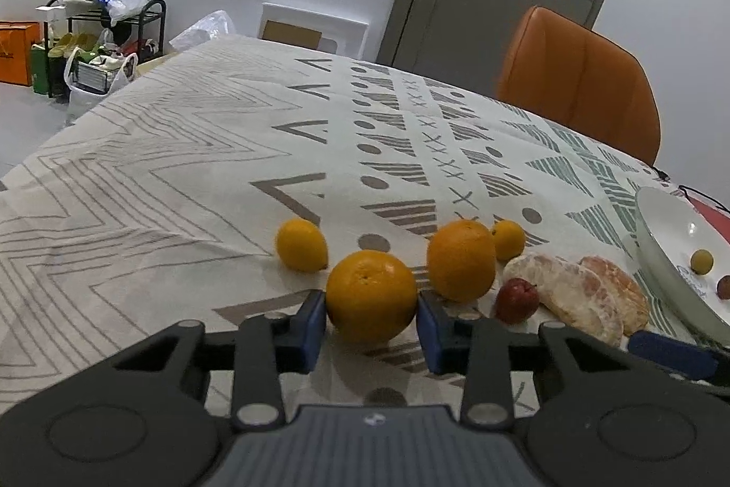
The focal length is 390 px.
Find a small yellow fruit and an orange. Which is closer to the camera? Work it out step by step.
Small yellow fruit: at (299, 243), depth ≈ 18.1 cm
Orange: at (372, 293), depth ≈ 13.4 cm
Comparison: 13.4 < 18.1
Answer: orange
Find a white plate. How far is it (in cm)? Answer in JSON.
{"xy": [671, 228], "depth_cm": 33.0}
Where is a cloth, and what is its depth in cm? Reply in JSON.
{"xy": [144, 219], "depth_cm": 17.9}
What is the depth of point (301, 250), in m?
0.181
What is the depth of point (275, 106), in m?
0.315
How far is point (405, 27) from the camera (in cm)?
153.7
